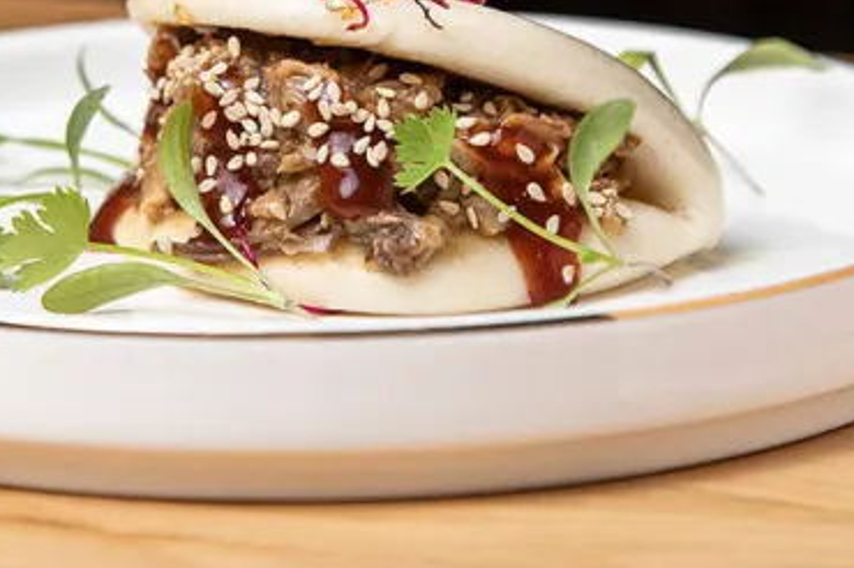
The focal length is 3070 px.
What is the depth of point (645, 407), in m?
0.454
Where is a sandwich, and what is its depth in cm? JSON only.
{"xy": [370, 58], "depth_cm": 52.0}
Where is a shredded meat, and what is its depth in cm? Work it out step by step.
Pixel: (340, 148)
Endpoints: (146, 121), (622, 190)
Apparent size = √((622 - 146)² + (190 - 121)²) = 481 px
True size ≈ 8.1 cm
Depth = focal length × true size / apparent size = 3070 × 8.1 / 481 = 51.7 cm
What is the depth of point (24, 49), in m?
0.657
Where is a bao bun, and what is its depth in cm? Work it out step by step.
Pixel: (472, 54)
Endpoints: (130, 8), (721, 225)
Apparent size = √((721 - 130)² + (225 - 8)²) = 630 px
True size ≈ 10.4 cm
Depth = focal length × true size / apparent size = 3070 × 10.4 / 630 = 50.7 cm
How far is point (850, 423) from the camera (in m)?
0.482
